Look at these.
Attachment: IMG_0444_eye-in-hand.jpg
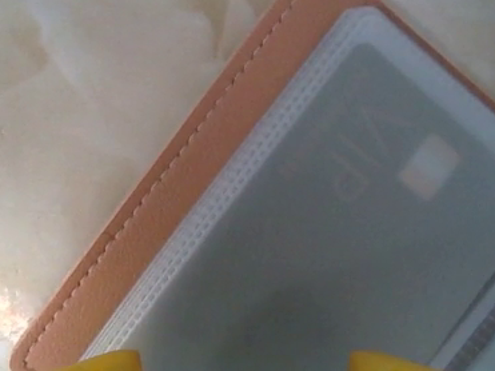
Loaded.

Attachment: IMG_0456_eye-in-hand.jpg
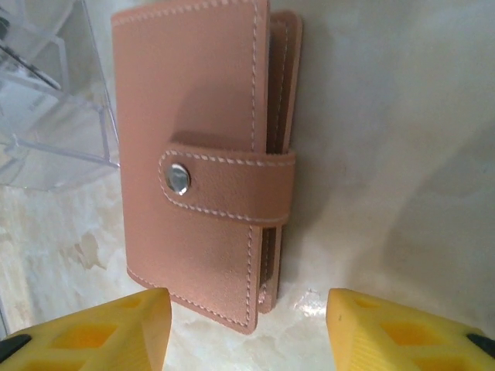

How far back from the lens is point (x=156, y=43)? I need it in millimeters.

95 mm

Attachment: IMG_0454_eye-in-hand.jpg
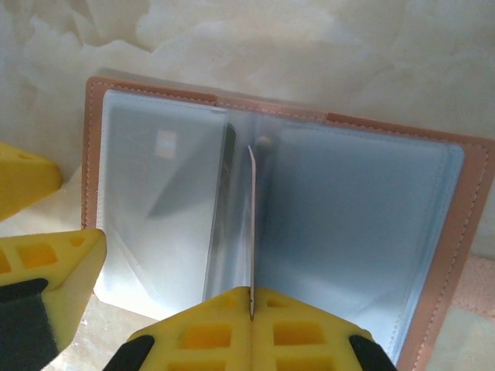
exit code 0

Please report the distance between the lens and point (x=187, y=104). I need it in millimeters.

125 mm

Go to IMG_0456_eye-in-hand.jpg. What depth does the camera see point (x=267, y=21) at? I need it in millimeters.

76 mm

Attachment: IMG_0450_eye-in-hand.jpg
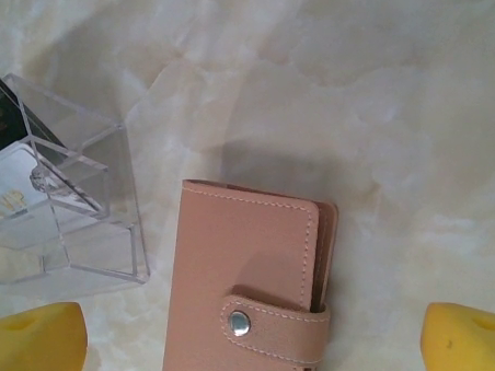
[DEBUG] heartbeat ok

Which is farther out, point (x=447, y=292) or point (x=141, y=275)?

point (x=141, y=275)

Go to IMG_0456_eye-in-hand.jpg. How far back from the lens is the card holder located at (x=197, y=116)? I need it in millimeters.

91 mm

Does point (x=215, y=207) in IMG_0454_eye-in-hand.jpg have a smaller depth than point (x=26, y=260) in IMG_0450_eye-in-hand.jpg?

yes

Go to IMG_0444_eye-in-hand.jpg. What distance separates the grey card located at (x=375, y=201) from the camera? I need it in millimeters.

100 mm

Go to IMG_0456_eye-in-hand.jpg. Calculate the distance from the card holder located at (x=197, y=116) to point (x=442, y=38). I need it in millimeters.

65 mm

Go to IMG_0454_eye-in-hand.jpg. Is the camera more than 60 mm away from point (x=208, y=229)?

yes

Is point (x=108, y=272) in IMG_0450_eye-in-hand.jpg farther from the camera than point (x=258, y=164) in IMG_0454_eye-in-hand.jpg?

yes

